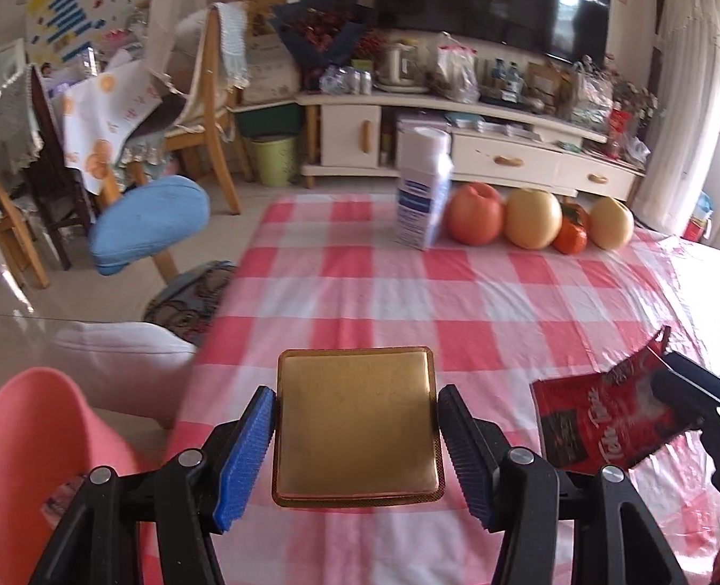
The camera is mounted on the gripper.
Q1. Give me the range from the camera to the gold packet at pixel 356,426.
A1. 10.7 centimeters

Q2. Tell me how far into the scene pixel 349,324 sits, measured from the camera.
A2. 29.7 centimeters

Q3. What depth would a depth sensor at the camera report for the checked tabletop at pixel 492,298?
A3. 32.3 centimeters

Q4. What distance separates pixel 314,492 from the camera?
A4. 9.5 centimeters

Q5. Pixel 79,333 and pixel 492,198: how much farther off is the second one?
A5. 10.1 centimeters

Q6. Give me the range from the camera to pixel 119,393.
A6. 27.9 centimeters

